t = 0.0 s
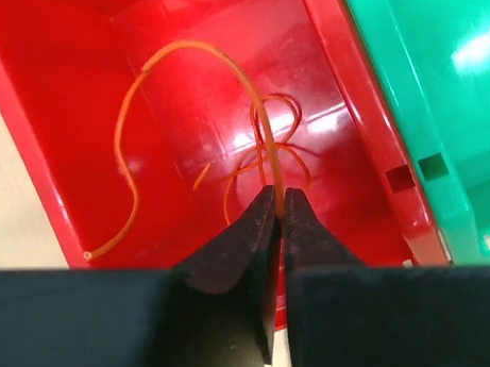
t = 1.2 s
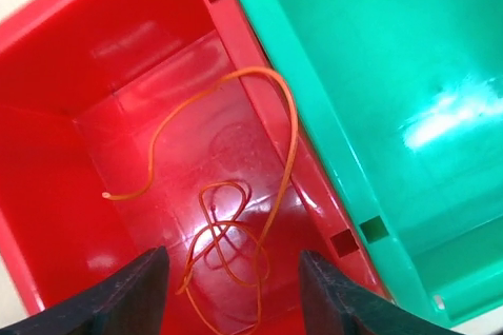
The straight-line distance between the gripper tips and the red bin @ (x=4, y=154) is 101 mm.
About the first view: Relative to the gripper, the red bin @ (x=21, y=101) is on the left.
